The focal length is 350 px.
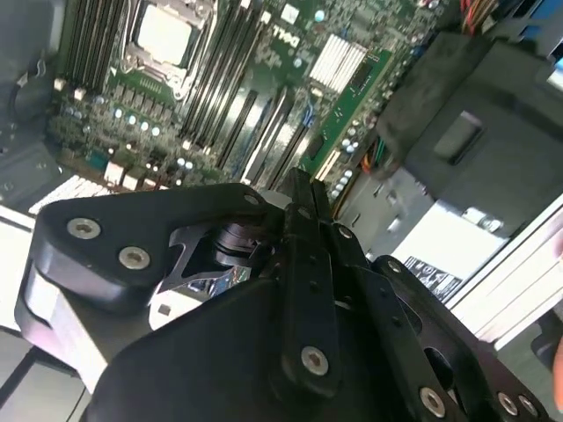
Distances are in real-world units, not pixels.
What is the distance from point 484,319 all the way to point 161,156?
1.628 feet

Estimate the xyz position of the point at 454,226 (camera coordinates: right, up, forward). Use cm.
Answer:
(12.4, -1.3, 24.6)

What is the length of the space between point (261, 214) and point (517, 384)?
0.085 meters

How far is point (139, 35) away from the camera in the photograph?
321 mm

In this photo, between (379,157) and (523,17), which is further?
(379,157)

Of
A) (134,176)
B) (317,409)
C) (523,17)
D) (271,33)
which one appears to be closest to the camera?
(317,409)

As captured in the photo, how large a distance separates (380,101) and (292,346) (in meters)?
0.327

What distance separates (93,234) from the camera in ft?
0.244

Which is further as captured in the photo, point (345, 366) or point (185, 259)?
point (185, 259)

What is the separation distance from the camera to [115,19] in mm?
319

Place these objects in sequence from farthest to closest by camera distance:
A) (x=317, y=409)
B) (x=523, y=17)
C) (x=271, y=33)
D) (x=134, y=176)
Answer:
(x=134, y=176)
(x=271, y=33)
(x=523, y=17)
(x=317, y=409)

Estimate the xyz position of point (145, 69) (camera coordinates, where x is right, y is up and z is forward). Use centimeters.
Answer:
(-13.1, 13.6, 33.8)

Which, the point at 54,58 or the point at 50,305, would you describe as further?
the point at 54,58

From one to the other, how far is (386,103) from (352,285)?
287 millimetres

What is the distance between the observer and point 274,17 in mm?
315

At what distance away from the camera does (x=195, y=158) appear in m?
0.387

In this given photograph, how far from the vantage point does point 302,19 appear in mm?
315

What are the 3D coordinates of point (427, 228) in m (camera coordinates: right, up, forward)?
(0.105, -0.014, 0.249)

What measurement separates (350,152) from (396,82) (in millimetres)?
81

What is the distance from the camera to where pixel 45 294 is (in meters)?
0.073

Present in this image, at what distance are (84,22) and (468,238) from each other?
381 mm

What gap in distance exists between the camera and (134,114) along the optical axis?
1.194ft

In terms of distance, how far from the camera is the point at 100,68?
1.116 feet
